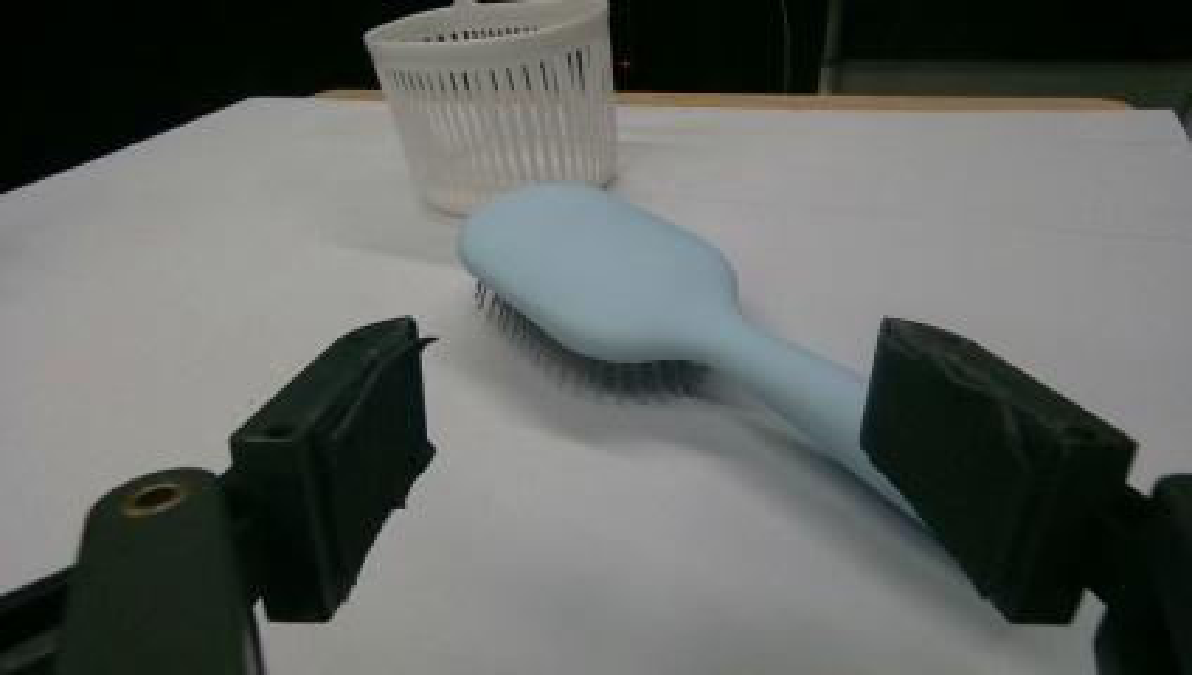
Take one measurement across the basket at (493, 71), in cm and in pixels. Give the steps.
Actual span ≈ 11.9 cm
Edges: (395, 122), (612, 74)
Span in pixels = √((612 − 395)² + (122 − 74)²) = 222 px
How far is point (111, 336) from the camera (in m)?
0.290
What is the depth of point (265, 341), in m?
0.268
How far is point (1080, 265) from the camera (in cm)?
23.3
